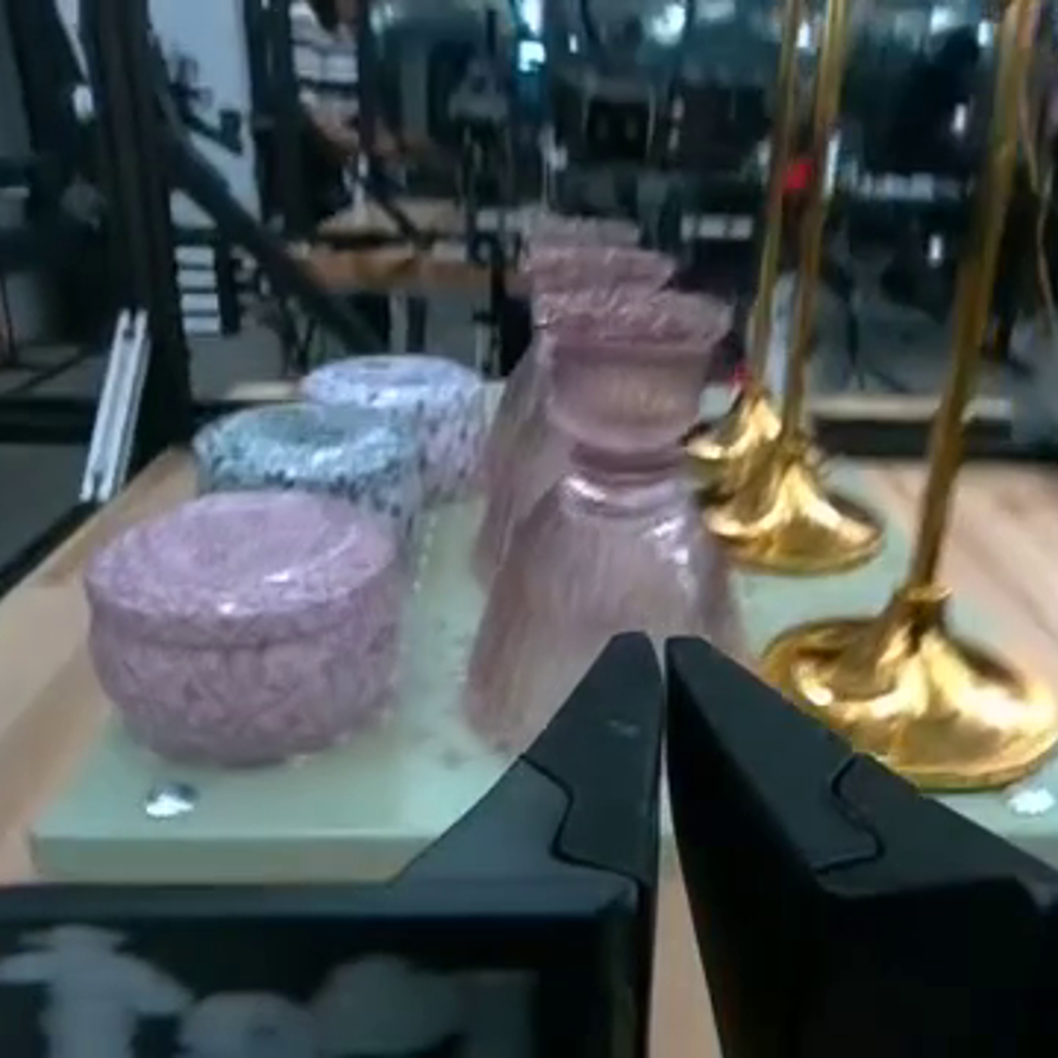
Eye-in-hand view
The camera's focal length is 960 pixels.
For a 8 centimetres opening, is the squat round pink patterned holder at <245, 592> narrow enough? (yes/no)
yes

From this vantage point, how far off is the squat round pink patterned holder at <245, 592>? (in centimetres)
18 centimetres

